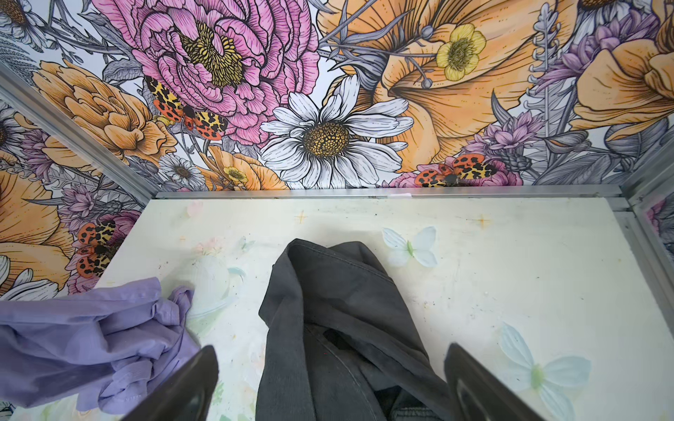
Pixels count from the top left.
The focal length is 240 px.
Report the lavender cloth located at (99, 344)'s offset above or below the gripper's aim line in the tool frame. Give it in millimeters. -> Down 220 millimeters
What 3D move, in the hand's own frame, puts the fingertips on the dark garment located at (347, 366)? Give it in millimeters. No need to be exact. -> Right 25 millimeters, down 198 millimeters, forward 129 millimeters
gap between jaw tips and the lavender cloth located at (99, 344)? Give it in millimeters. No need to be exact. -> 444 millimeters
